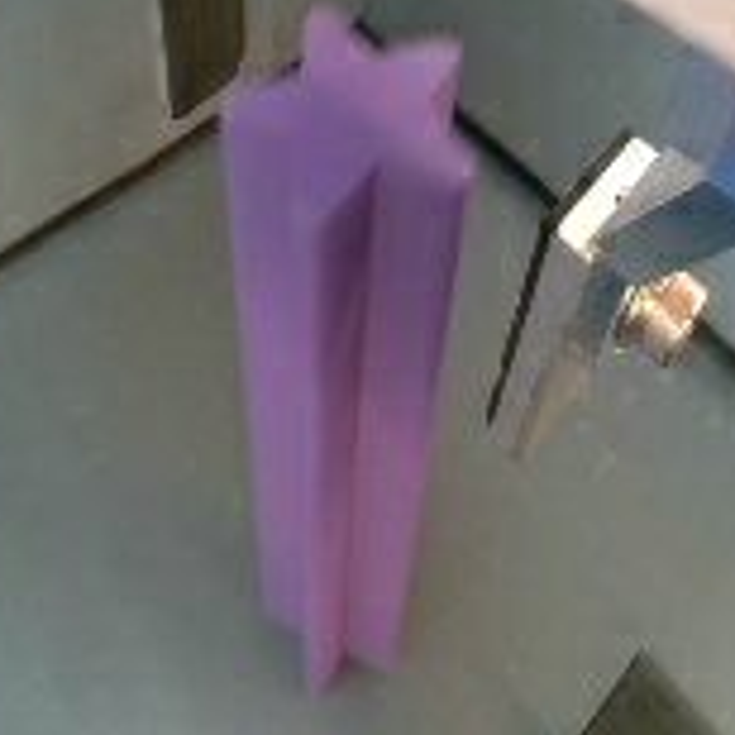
1. Guess how far the spot at [145, 465] is from the lens. Report lengths in centimeters. Round it. Answer in a sentence.
I'd estimate 26 cm.
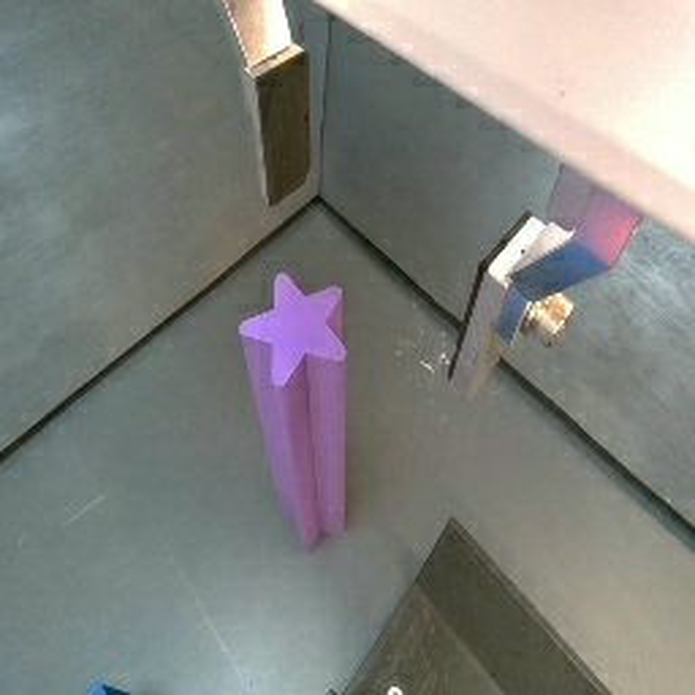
2. Guess how far the spot at [50, 476] is from the lens. Report lengths in centimeters. Round it. Answer in a sentence.
I'd estimate 30 cm.
